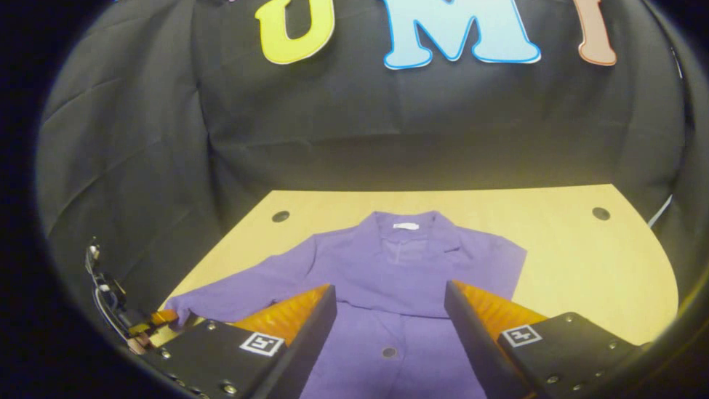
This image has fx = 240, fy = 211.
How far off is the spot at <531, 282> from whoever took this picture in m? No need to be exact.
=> 0.27
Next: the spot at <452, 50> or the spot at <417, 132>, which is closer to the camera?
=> spot at <452, 50>
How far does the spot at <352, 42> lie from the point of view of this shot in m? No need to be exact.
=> 0.45
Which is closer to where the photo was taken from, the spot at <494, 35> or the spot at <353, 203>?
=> spot at <494, 35>
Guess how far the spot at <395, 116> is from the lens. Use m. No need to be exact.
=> 0.52
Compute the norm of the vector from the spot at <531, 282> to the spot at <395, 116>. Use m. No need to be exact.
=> 0.49
